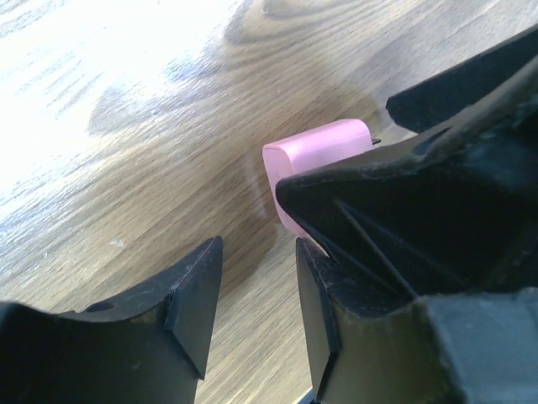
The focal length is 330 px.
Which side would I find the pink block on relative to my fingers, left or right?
right
